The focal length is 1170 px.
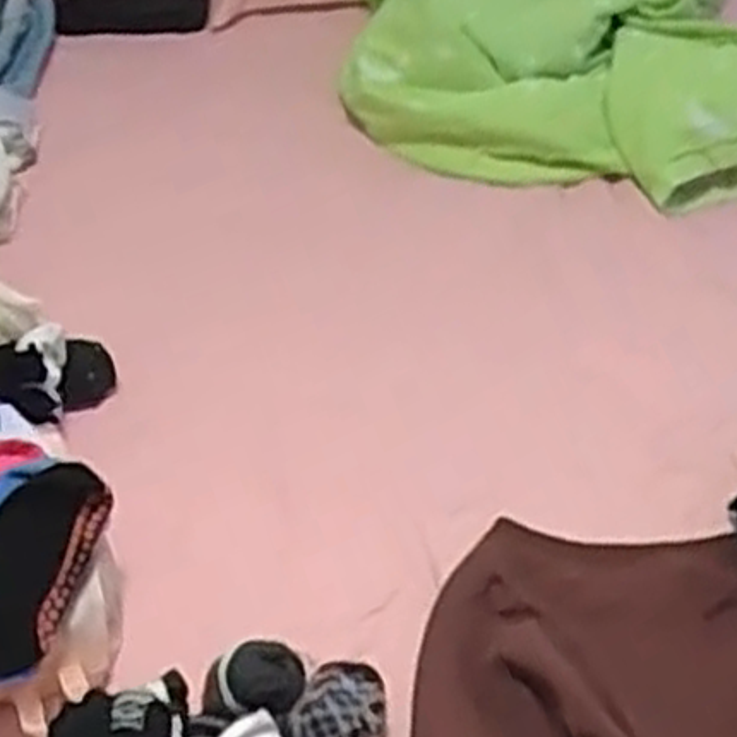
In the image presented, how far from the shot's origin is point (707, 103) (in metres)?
1.338

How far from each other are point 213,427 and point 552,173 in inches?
21.94

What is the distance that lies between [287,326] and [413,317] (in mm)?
136

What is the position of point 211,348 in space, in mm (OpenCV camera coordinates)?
(-160, -21, 1201)

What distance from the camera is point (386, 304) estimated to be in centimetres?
127.5

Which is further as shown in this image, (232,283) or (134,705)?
(232,283)

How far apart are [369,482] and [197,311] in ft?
0.980

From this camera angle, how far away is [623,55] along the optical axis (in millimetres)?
1461

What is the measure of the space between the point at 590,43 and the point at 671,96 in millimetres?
149

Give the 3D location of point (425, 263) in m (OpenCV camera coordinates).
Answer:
(0.065, -0.120, 1.328)

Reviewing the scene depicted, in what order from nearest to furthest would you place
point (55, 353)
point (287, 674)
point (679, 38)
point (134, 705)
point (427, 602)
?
1. point (134, 705)
2. point (287, 674)
3. point (427, 602)
4. point (55, 353)
5. point (679, 38)

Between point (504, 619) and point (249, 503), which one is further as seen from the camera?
point (249, 503)

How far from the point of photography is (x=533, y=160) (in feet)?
4.627

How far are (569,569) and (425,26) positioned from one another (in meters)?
0.772

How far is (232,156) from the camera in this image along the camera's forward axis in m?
1.523

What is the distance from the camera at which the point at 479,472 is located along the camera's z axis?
1075mm

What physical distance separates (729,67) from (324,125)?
525 mm

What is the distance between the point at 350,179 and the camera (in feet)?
4.823

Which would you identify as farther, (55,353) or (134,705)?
(55,353)

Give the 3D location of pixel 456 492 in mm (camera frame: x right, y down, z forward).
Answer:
(80, 111, 1058)

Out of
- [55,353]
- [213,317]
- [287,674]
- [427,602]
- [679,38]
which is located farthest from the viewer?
[679,38]

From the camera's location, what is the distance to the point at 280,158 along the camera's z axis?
1.507 metres

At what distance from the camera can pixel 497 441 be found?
1106mm
